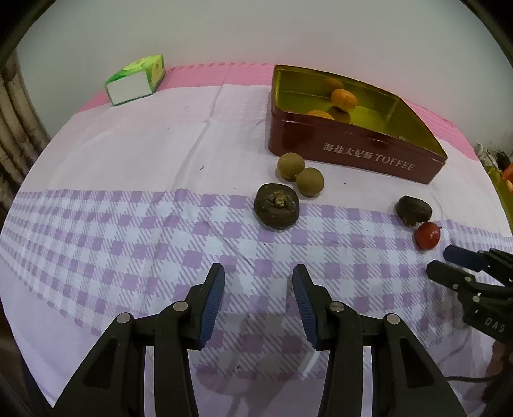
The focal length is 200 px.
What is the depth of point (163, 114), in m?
0.238
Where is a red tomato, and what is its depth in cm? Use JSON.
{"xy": [423, 241], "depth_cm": 13.7}
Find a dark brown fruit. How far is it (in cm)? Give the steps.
Position in the image: (276, 203)
Edges: (253, 206), (299, 206)
Span in the image = 299 − 253 = 46 px
Physical span ≈ 3.4 cm
Distance = focal length × physical span ÷ span in the image = 200 × 3.4 ÷ 46 = 14.8 cm
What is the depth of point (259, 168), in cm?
18.3
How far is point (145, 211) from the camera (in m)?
0.154
